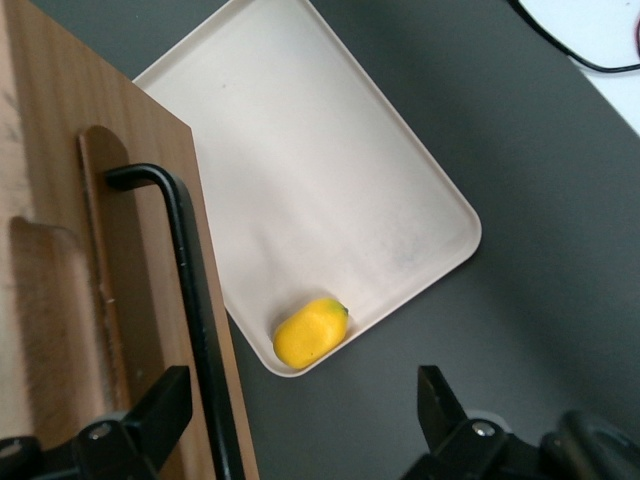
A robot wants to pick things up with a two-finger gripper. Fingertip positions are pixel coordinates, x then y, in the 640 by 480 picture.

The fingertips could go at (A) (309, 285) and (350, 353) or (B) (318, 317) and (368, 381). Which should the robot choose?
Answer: A

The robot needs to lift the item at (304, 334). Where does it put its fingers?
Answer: [[293, 301], [334, 358]]

